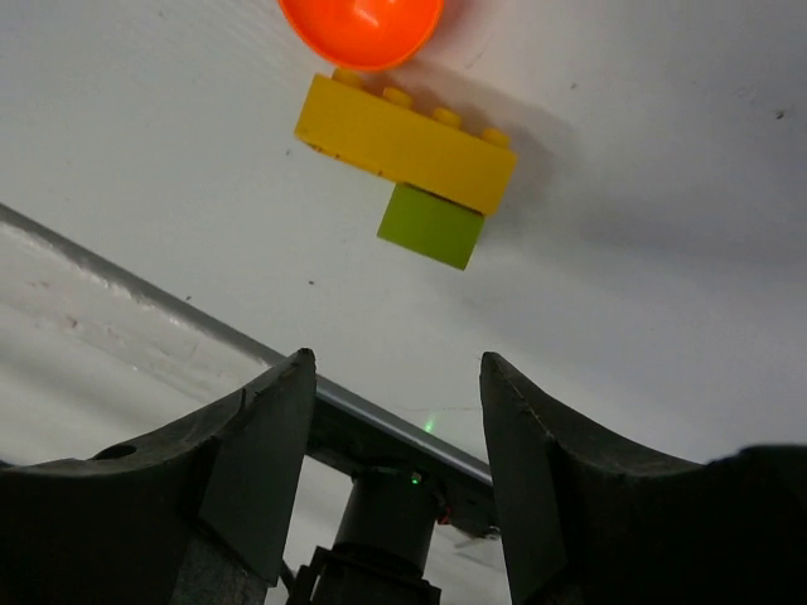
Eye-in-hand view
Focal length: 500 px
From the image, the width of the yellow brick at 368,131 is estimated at 2.0 cm.
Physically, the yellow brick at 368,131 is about 6.3 cm in length.
